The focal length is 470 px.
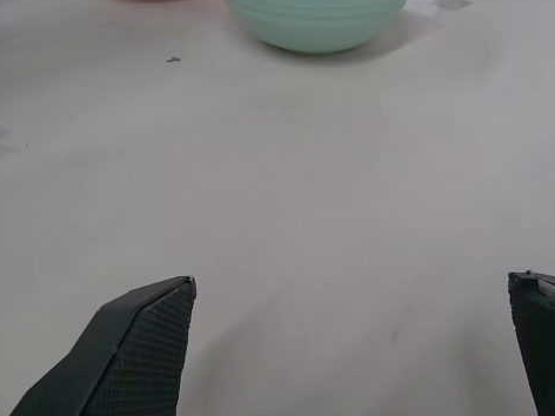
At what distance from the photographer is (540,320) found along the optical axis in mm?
83

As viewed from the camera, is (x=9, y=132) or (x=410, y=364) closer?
(x=410, y=364)

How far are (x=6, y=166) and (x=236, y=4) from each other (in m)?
0.148

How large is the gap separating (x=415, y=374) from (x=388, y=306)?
25 mm

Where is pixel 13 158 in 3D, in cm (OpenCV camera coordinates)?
(-12.1, -2.3, 22.3)

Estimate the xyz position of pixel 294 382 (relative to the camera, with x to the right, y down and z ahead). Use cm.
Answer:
(0.5, 4.9, 12.9)

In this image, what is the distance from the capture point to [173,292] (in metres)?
0.092

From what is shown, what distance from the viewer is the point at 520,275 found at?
96 mm

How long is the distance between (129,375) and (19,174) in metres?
0.176

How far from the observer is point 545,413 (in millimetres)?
79

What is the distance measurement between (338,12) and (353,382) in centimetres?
19.4

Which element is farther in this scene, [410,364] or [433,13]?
[433,13]

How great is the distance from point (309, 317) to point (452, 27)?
28.1 cm

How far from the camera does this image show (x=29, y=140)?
0.767 feet

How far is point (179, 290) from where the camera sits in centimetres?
9.5

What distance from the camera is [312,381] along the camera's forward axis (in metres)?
0.129

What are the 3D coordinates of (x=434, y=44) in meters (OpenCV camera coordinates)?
(0.107, -0.111, 0.316)

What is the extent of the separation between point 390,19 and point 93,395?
0.266m

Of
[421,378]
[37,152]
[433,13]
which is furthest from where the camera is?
[433,13]

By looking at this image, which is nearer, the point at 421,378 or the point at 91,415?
the point at 91,415

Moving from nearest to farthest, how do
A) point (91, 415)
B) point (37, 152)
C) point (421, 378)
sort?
point (91, 415)
point (421, 378)
point (37, 152)

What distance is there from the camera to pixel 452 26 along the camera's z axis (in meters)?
0.342

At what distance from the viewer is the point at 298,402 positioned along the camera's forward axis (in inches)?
4.88
